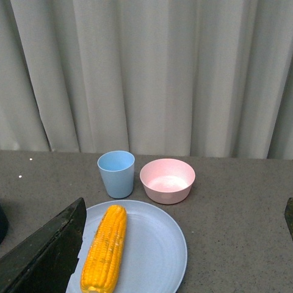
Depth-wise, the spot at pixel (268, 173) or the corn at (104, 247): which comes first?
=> the corn at (104, 247)
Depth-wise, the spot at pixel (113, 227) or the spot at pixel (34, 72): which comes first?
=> the spot at pixel (113, 227)
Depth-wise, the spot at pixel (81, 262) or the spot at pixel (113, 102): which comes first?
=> the spot at pixel (81, 262)
